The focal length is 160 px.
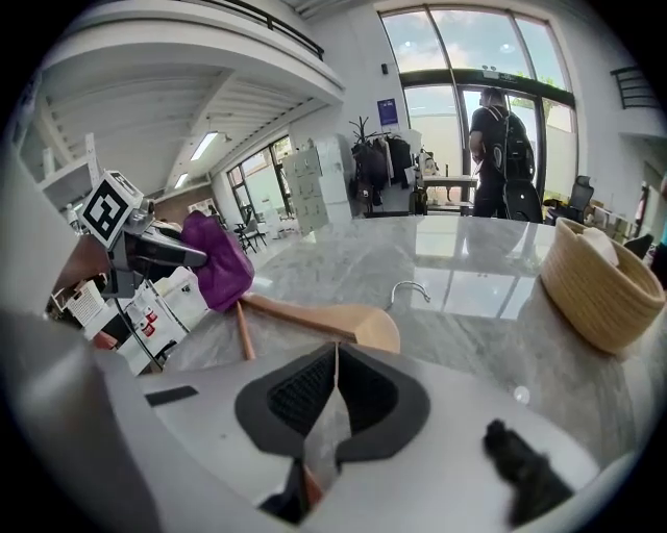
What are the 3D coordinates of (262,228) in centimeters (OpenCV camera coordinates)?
(-246.1, -124.7, 482.6)

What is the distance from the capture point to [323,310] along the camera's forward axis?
0.648 feet

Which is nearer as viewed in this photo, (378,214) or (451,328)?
(451,328)

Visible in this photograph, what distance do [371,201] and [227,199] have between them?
5.35m

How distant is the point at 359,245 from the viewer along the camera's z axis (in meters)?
0.37

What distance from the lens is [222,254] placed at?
0.21 metres

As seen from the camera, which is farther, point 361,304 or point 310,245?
point 310,245

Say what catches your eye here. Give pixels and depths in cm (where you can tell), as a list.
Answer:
- broader wooden bar (343, 319): 18.1 cm
- woven basket (606, 287)
- pole (241, 327): 19.8 cm
- cloth (219, 260): 20.9 cm
- small metal hook (408, 284): 21.8 cm

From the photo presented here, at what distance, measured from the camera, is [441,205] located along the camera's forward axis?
1.84 m

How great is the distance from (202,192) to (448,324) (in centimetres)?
712.6

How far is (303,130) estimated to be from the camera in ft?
8.79

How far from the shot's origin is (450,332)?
0.456ft

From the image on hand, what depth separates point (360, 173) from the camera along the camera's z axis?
2.15m

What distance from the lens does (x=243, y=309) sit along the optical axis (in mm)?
236

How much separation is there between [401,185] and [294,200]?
2.21 metres

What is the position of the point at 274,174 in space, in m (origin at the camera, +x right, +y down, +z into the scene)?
(-1.740, -2.574, 3.869)

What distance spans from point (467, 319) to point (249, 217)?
19.244ft

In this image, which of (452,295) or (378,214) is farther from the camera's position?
(378,214)
